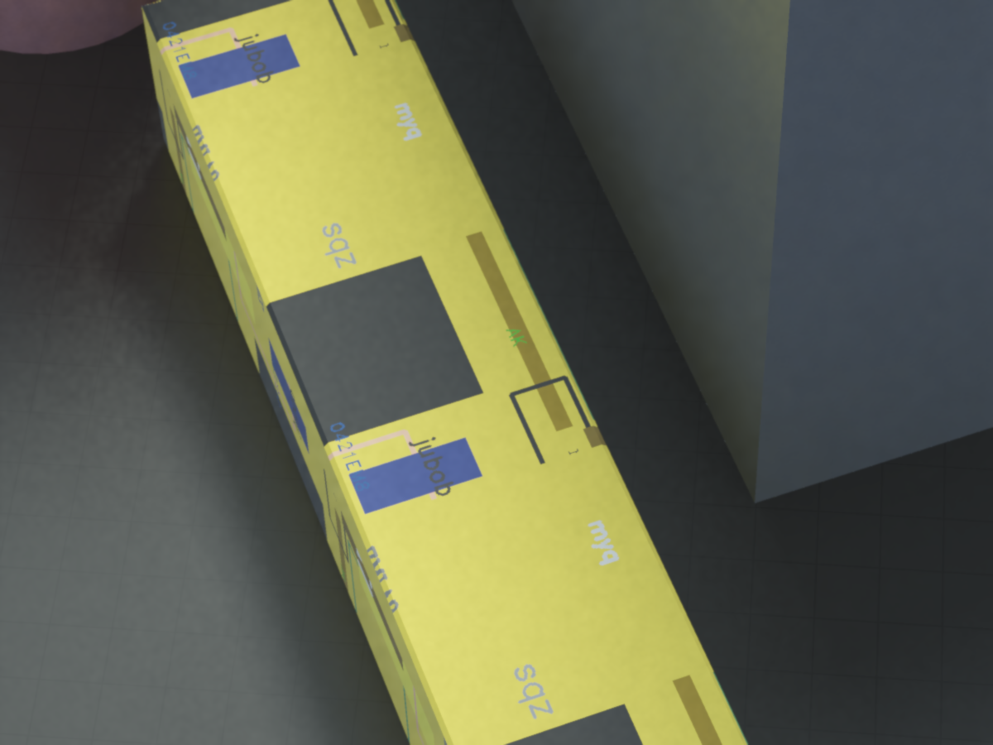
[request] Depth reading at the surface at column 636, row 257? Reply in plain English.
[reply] 623 millimetres or so.
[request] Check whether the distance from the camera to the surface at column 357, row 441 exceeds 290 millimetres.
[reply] yes
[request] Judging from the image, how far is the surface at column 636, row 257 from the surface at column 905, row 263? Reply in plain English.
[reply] Estimated: 86 millimetres.
